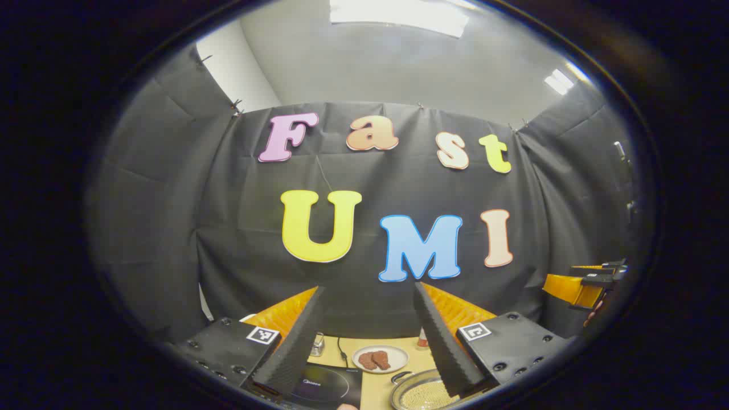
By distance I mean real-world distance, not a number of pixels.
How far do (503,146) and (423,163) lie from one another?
65.8 cm

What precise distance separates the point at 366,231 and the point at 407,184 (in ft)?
0.97

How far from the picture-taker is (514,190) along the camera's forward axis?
0.75 metres

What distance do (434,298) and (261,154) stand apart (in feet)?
3.37

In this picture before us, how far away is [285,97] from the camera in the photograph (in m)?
2.31

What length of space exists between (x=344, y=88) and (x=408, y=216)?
2517 millimetres

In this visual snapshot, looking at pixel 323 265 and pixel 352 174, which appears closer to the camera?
pixel 323 265

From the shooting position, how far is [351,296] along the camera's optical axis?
678 millimetres

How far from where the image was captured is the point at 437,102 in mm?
2071

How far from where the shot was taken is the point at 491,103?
1729 mm

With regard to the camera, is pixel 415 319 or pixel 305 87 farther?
pixel 305 87

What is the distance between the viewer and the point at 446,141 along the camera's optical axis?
2.831 ft

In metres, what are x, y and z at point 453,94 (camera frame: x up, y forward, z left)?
(1.808, 1.848, -1.257)

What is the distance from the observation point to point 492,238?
0.69 meters

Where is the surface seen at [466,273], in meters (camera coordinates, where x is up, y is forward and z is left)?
(-0.332, 0.668, -0.456)

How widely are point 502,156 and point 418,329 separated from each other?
46.57 inches

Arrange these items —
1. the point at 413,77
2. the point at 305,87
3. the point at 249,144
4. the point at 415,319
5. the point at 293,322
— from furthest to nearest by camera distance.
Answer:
1. the point at 305,87
2. the point at 413,77
3. the point at 249,144
4. the point at 415,319
5. the point at 293,322

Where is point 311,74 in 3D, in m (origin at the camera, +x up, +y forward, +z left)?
(2.239, 1.906, 0.785)

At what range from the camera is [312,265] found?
2.270ft

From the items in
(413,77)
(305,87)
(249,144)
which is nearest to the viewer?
(249,144)

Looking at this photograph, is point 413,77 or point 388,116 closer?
point 388,116

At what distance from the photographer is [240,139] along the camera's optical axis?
0.86m

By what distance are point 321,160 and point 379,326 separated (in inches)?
36.39
